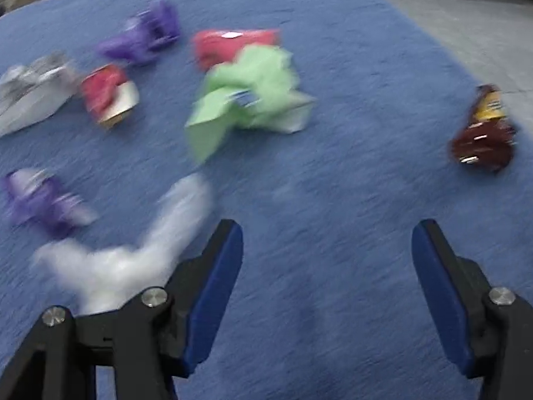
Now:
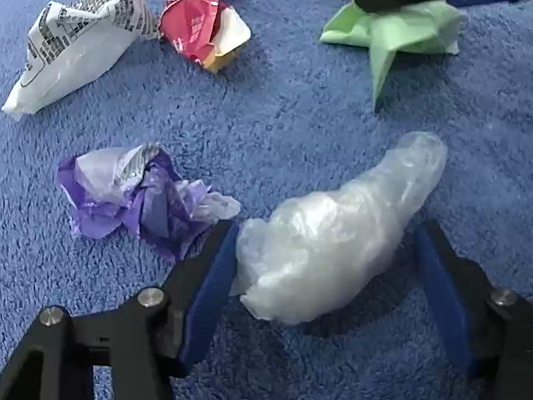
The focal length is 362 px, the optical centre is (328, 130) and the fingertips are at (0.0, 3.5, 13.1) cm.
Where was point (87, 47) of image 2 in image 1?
[36, 99]
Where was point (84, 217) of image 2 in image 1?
[15, 208]
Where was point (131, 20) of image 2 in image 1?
[66, 83]
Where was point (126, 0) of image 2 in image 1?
[62, 70]
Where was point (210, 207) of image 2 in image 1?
[76, 214]
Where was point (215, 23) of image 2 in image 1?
[111, 95]
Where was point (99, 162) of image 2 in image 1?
[24, 176]
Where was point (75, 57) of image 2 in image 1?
[28, 104]
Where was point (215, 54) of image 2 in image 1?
[107, 117]
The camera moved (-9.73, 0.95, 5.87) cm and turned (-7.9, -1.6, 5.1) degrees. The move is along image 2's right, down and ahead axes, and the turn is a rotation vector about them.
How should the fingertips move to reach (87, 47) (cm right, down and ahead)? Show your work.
In image 1: (36, 99)
Lens distortion: too large to triangulate
Depth by eye ≈ 15.6 cm
Right of the camera ≈ -12.7 cm
Down from the camera ≈ -4.4 cm
From the fingertips = (right, down, depth) - fingertips = (-12.7, -4.4, 15.6) - (0.0, 3.5, 13.1) = (-12.7, -7.9, 2.5) cm
Between the fingers? no
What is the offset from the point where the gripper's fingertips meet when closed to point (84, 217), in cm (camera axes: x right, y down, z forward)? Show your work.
In image 1: (15, 208)
Lens distortion: too large to triangulate
Depth by eye ≈ 11.6 cm
Right of the camera ≈ -9.6 cm
Down from the camera ≈ 3.4 cm
From the fingertips = (right, down, depth) - fingertips = (-9.6, 3.4, 11.6) - (0.0, 3.5, 13.1) = (-9.6, -0.1, -1.5) cm
Between the fingers? no
